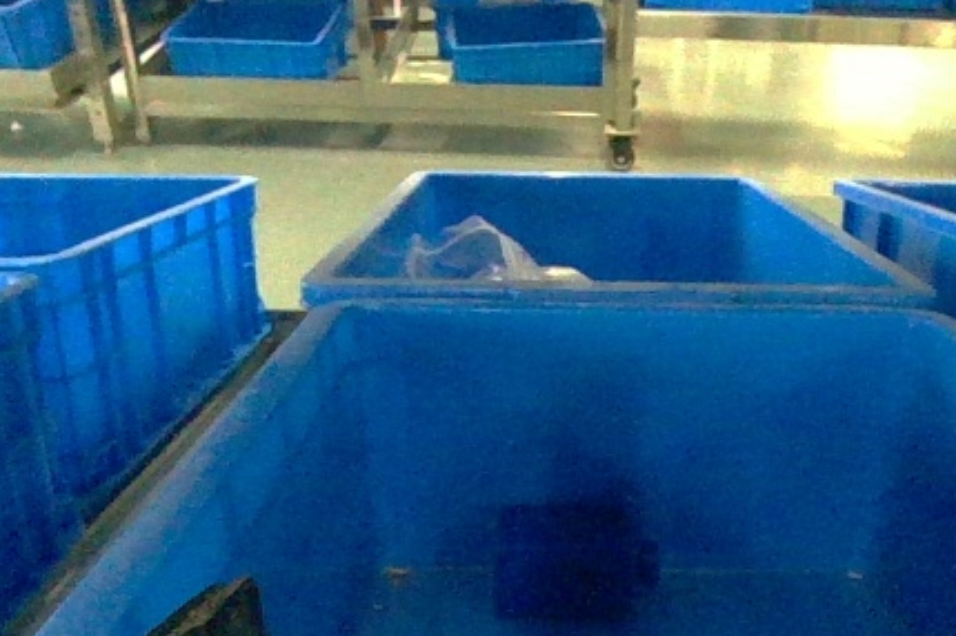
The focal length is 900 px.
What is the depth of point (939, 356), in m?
0.44
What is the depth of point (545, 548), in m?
0.46
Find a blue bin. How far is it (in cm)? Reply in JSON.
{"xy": [768, 245], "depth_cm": 79.5}
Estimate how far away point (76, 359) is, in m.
0.57
